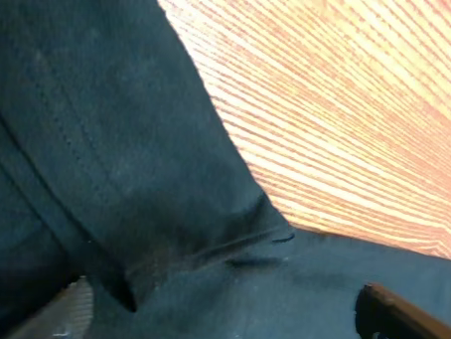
### As the gripper's camera sees it, which way, up or down, to aim at the dark fabric at pixel 79,175?
Up

### Find the depth of the dark fabric at pixel 79,175. In inches, please. No need to be exact.
4 inches

### Horizontal alignment with the dark fabric at pixel 79,175 requires moving which way, left or right?
Left

